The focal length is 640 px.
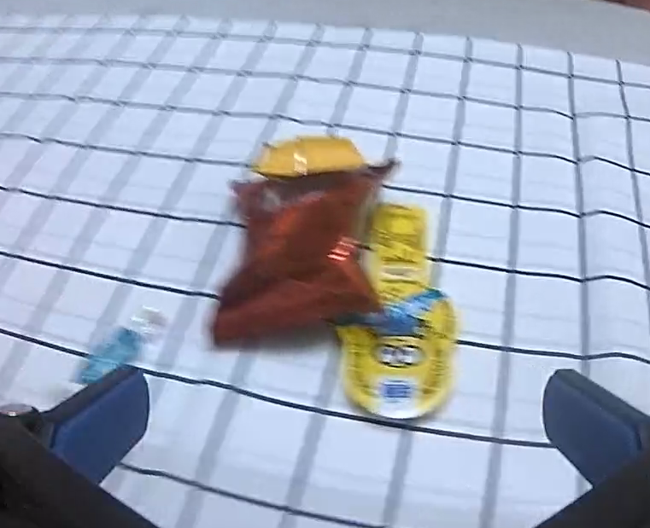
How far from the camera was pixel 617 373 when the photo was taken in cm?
27.0

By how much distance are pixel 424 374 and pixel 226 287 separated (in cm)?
9.4

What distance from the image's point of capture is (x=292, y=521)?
23.7 cm

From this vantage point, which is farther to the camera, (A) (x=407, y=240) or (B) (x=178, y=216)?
(B) (x=178, y=216)

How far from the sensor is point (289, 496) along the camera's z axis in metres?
0.244

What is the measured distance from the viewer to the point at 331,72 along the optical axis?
428 millimetres

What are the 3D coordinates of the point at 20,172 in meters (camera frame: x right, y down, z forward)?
(-0.197, -0.056, 0.374)

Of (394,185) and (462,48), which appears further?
(462,48)

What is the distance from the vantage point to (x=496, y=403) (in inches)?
10.49

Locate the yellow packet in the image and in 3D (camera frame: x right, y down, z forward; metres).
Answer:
(401, 345), at (0.033, 0.036, 0.277)

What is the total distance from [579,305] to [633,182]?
0.348ft

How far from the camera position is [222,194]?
0.354m

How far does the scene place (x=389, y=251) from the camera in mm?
310

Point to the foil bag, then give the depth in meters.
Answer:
[297, 252], 0.267 meters

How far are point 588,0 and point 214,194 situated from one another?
1.262ft

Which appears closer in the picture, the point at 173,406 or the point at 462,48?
the point at 173,406

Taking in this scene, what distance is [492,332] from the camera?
0.290m

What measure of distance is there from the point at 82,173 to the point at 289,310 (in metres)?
0.184

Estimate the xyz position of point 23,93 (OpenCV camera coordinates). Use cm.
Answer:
(-23.0, -12.6, 43.2)
